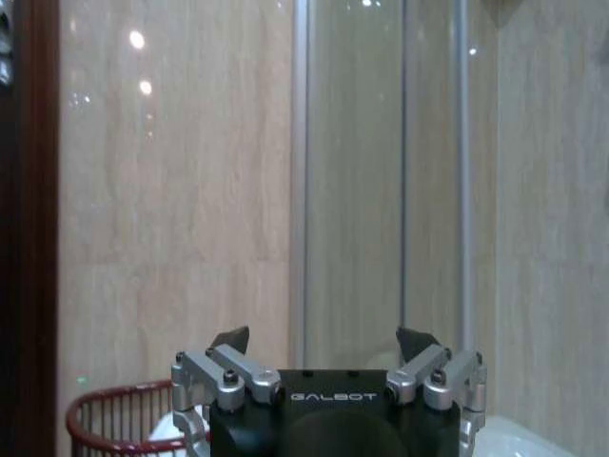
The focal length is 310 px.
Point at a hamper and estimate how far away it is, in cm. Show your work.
Location: (119, 419)
Opposite edges: (67, 431), (161, 417)
Apparent size = √((161 − 67)² + (431 − 417)²) = 95 px
True size ≈ 18.1 cm
Distance from the camera = focal length × true size ÷ apparent size = 310 × 18.1 ÷ 95 = 59.1 cm
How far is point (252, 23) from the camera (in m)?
0.739
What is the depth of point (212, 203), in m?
0.699
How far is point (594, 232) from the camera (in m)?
0.880
